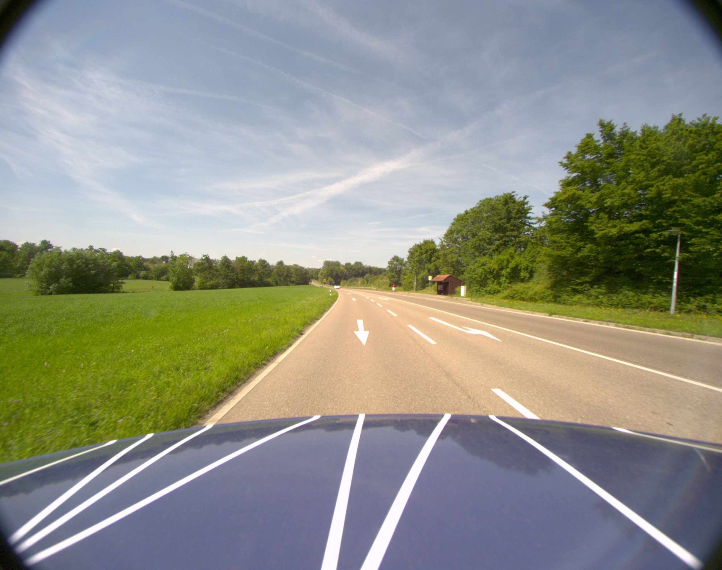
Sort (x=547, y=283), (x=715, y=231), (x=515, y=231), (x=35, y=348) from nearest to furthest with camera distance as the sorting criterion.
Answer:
(x=35, y=348), (x=715, y=231), (x=547, y=283), (x=515, y=231)

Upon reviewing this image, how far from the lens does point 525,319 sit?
11532 millimetres

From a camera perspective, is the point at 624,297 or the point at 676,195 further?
the point at 624,297

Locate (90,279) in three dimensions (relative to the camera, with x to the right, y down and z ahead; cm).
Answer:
(-6471, -199, 6032)

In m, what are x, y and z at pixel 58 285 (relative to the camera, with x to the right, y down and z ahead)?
(-65.14, -0.50, 54.27)

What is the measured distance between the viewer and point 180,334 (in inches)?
320

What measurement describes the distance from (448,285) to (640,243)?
2720 centimetres

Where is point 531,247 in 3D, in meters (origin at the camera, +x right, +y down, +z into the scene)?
(19.03, -4.50, 28.59)

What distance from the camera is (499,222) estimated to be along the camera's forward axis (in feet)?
101

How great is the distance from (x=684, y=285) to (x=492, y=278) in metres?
15.0

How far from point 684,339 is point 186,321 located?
642 inches

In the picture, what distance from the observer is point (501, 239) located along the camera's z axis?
3153 centimetres

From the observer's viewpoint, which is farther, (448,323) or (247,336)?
(448,323)

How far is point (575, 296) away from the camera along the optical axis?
18.7 m

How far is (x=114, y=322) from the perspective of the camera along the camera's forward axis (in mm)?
10083

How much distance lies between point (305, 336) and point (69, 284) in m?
77.8

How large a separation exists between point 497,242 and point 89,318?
35.4 meters

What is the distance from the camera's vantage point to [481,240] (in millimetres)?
33558

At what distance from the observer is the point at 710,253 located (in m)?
11.4

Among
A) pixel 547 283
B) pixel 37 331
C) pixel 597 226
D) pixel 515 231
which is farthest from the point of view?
pixel 515 231

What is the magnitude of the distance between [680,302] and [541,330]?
1143cm

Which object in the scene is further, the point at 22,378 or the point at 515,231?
the point at 515,231

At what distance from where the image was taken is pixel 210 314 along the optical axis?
1257 cm
